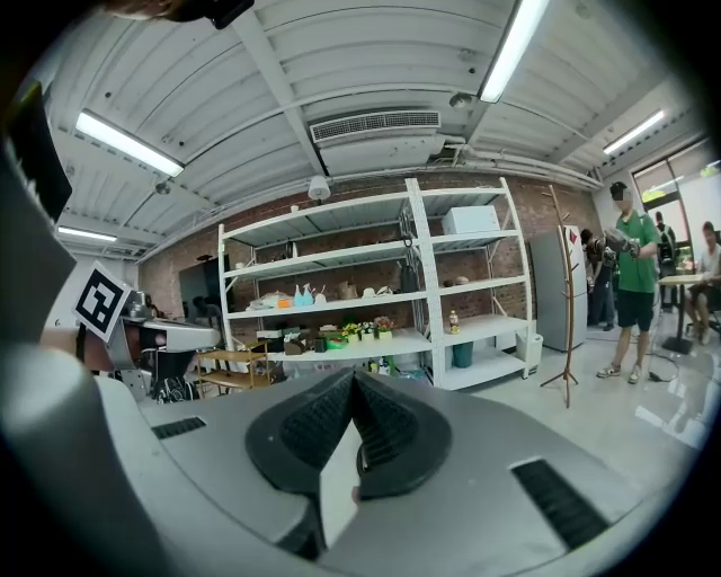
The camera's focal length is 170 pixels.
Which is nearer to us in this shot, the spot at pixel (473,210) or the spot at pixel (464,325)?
spot at pixel (473,210)
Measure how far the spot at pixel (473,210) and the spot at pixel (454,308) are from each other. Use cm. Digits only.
113
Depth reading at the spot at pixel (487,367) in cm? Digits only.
134
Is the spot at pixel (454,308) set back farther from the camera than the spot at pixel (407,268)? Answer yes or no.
Yes.
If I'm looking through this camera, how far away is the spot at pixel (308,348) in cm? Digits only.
150
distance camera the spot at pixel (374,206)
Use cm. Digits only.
149
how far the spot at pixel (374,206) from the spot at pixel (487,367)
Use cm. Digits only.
192
